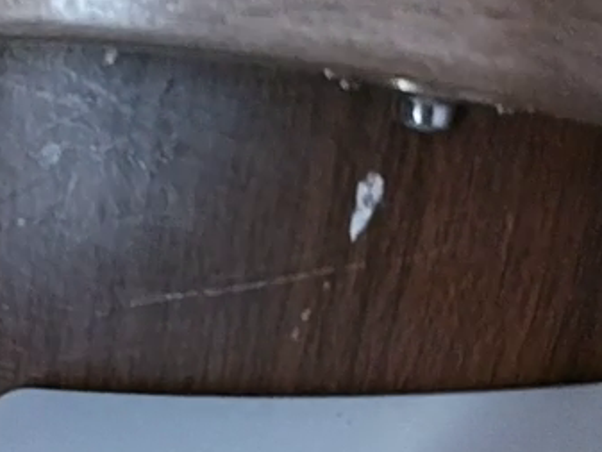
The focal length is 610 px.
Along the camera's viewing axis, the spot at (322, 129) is 8 cm out.
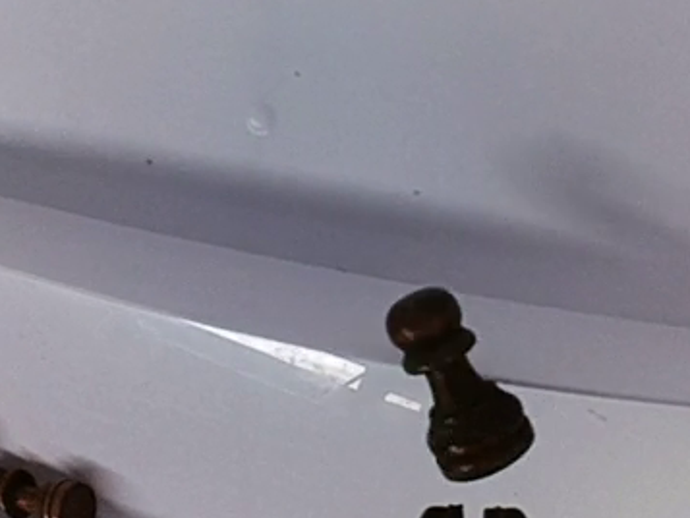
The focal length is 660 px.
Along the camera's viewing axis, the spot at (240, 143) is 13 cm out.
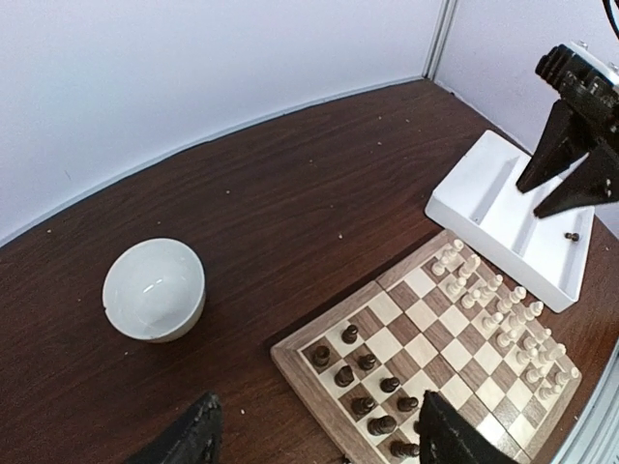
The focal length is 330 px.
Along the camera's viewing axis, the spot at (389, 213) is 47 cm out.
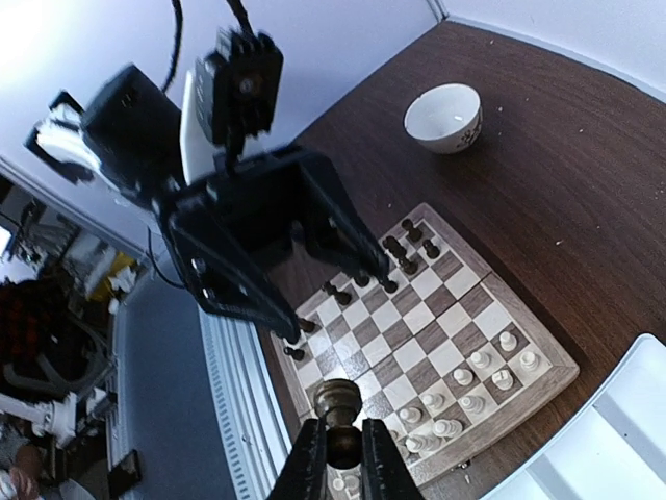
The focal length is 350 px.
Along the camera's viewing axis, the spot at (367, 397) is 37 cm out.
